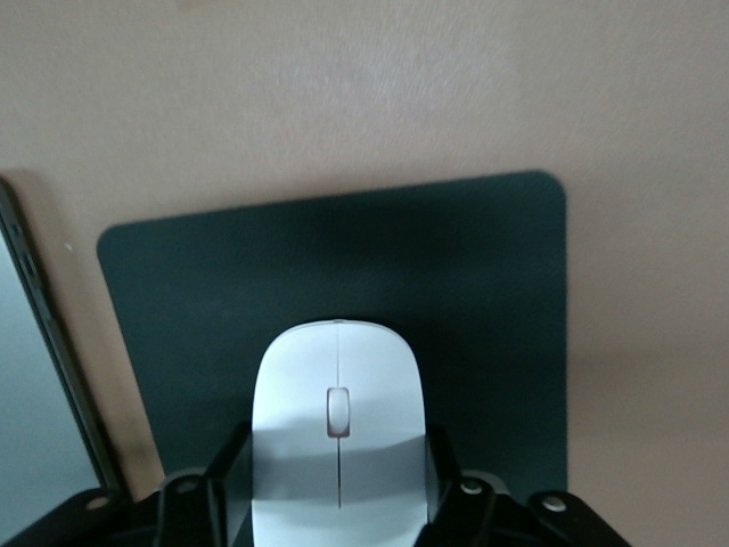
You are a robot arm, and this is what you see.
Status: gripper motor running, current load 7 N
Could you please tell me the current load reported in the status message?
7 N
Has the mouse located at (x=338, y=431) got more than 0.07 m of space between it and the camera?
yep
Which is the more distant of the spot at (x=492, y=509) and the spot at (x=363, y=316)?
the spot at (x=363, y=316)
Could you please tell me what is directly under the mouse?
A dark green mouse pad
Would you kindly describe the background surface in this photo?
It is a plain, light beige or tan surface.
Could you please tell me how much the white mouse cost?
I'm sorry, but I can't tell the mouse's price from a photo.
